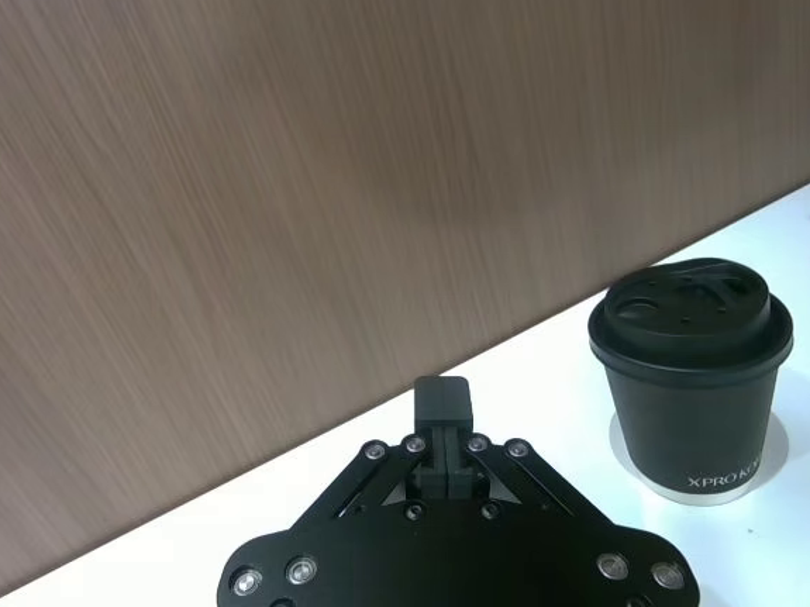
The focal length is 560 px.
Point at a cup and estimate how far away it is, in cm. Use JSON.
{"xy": [689, 376], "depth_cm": 23.1}
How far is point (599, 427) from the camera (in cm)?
34.7
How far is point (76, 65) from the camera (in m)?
0.286
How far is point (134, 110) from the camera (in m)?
0.303
